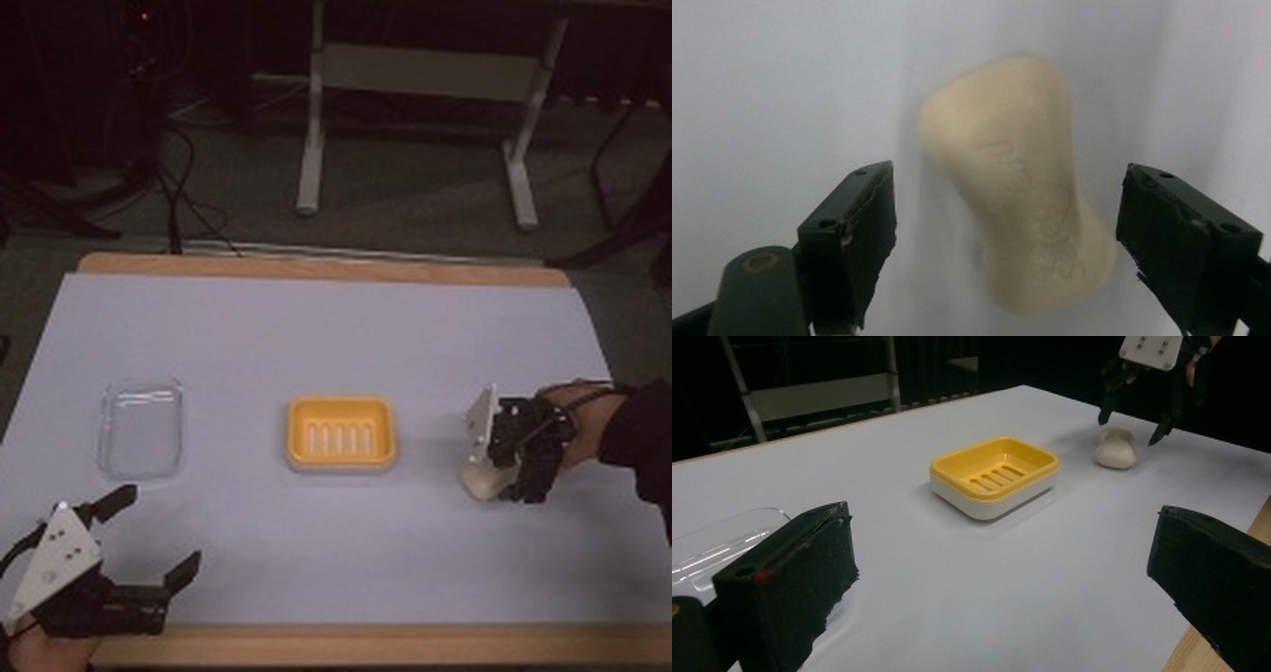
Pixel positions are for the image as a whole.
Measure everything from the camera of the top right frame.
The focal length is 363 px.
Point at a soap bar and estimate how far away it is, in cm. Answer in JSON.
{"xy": [1019, 182], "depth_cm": 11.5}
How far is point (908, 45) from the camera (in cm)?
12.9
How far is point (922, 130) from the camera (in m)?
0.122
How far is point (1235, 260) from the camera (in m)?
0.068
